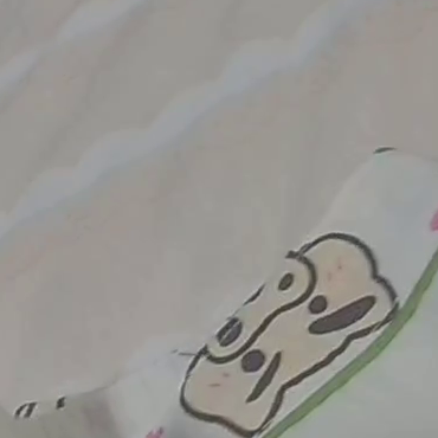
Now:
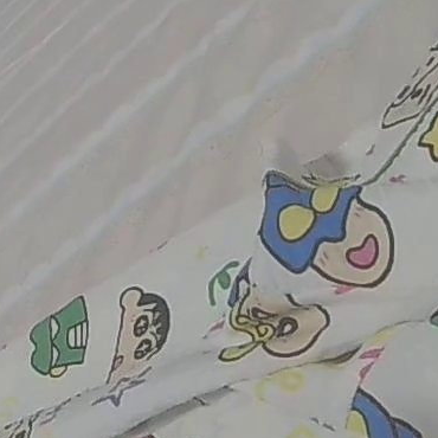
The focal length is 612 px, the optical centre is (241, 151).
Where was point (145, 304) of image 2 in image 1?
out of view
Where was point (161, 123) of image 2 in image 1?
out of view
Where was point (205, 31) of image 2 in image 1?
out of view
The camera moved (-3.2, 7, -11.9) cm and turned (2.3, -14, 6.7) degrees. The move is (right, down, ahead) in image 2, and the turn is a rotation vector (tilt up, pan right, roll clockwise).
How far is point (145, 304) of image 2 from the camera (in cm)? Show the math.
In image 1: out of view, so can't triangulate
Depth ≈ 29.0 cm
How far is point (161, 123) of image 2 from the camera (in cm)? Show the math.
In image 1: out of view, so can't triangulate
Depth ≈ 37.9 cm
